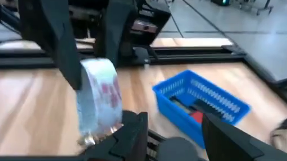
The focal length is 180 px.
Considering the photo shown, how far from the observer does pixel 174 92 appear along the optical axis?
1.312 feet

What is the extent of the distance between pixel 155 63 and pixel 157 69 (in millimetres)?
23

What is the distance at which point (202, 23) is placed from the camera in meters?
3.47

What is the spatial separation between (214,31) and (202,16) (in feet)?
2.65

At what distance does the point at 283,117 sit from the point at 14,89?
1.946 feet

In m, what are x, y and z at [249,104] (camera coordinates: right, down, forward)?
(0.246, 0.056, 0.404)

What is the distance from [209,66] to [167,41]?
0.618 feet

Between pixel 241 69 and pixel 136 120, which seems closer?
pixel 136 120

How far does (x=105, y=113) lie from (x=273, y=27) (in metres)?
4.43

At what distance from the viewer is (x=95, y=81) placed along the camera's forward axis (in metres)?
0.13

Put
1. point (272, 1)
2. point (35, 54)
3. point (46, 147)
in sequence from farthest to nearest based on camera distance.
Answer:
1. point (272, 1)
2. point (35, 54)
3. point (46, 147)

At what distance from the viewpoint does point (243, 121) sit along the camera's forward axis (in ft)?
1.19

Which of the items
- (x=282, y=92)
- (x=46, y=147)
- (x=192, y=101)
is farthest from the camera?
(x=282, y=92)

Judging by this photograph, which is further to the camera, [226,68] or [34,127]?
[226,68]

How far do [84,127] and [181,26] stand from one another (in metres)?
3.37

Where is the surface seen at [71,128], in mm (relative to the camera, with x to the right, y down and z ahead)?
(-130, 87, 339)

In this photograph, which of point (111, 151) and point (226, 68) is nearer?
point (111, 151)

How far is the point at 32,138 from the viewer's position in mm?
319

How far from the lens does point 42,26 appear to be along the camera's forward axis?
152mm

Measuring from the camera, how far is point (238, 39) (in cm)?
294.5

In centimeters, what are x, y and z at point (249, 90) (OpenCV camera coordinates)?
(27.3, 2.4, 44.7)

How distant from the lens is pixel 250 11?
4336 mm

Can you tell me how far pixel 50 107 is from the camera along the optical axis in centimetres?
37.9
